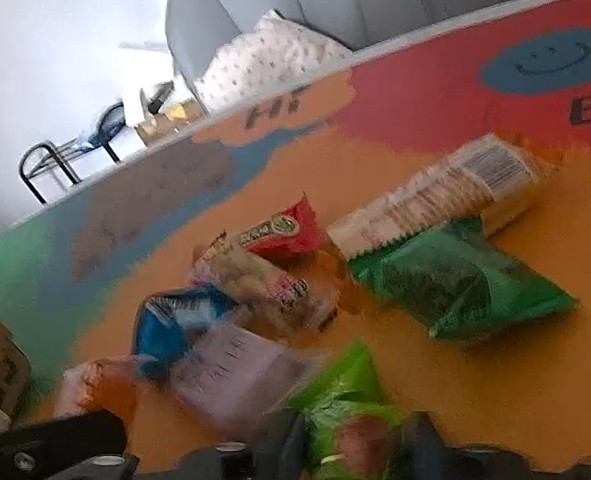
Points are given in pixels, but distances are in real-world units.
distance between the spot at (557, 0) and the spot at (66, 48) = 84.5 inches.
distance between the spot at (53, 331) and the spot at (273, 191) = 6.9 inches.
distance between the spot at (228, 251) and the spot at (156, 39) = 77.0 inches.
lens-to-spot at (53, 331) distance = 13.9 inches.
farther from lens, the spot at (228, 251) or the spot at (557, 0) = The spot at (557, 0).
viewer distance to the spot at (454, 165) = 8.9 inches.
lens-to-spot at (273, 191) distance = 13.5 inches.
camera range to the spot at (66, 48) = 82.3 inches.
